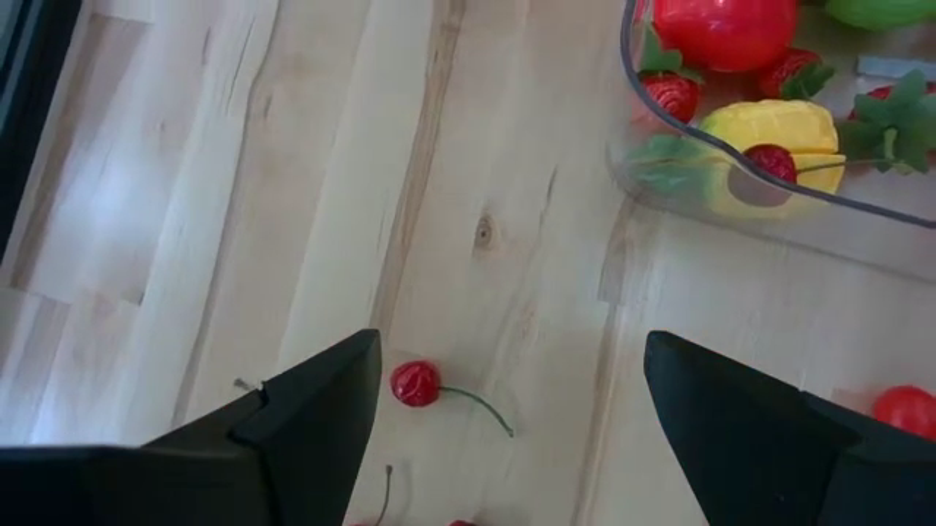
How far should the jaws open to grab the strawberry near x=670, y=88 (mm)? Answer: 15 millimetres
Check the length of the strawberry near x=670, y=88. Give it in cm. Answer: 2.5 centimetres
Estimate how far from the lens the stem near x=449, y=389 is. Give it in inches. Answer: 9.2 inches
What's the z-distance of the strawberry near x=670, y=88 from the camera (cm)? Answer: 20.3 centimetres
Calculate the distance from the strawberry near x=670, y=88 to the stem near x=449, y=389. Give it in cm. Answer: 17.1 centimetres
